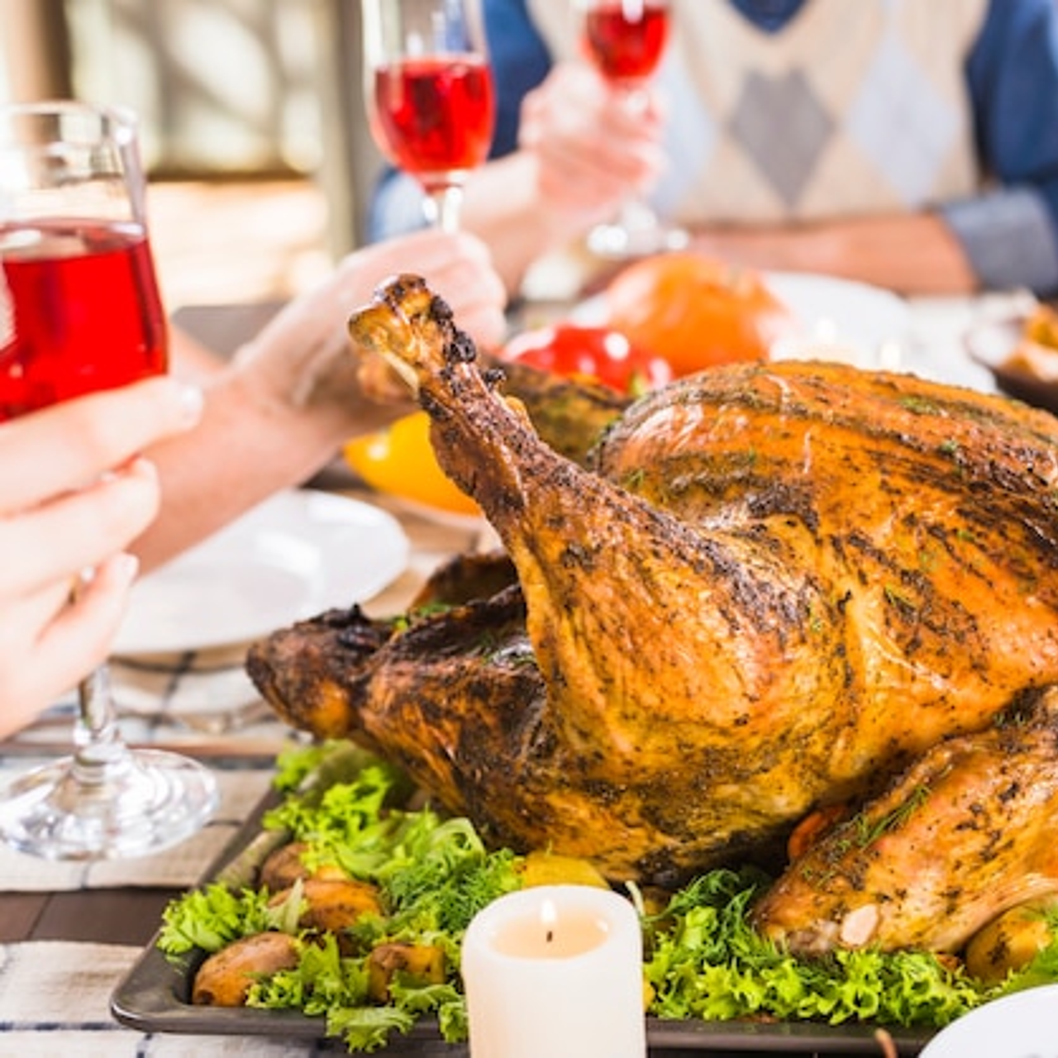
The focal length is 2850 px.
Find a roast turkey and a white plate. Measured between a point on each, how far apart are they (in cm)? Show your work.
Roast turkey: at (780, 641), depth ≈ 111.9 cm
White plate: at (821, 317), depth ≈ 181.8 cm
Offset across the image ≈ 18.0 cm
Depth offset = 181.8 − 111.9 = 69.9 cm
Straight-line distance = √(offset across the image² + depth offset²) = √(18.0² + 69.9²) = 72.2 cm
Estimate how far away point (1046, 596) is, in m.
1.159
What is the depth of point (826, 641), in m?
1.135
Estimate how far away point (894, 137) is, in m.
2.353
